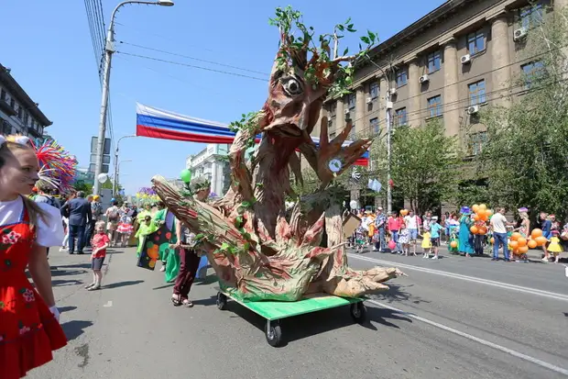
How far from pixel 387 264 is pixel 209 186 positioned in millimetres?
7113

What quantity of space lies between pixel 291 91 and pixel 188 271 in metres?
3.42

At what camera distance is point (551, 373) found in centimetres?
339

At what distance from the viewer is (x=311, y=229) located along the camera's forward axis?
491 centimetres

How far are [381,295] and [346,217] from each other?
161 centimetres

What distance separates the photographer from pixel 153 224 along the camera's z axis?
7.66m

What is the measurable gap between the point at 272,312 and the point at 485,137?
729 inches

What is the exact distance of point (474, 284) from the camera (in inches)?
301

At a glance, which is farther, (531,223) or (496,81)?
(496,81)

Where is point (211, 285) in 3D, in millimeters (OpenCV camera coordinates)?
(-1593, 2104, 7320)

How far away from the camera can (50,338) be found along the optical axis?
2084 millimetres

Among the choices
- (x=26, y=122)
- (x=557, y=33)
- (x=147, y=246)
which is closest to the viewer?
(x=147, y=246)

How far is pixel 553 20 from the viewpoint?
52.2 feet

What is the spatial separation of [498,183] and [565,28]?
7.60 m

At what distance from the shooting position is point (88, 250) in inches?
472

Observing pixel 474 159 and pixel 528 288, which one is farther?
pixel 474 159

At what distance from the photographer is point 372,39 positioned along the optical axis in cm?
478

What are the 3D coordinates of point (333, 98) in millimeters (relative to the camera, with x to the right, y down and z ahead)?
(820, -1489, 5496)

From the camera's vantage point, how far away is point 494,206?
16.6 meters

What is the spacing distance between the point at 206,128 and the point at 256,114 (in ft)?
14.1

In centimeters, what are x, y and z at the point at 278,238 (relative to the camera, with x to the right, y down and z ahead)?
(-8, 74, 507)

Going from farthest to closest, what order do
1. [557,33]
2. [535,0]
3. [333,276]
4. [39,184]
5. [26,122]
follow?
1. [26,122]
2. [535,0]
3. [557,33]
4. [39,184]
5. [333,276]
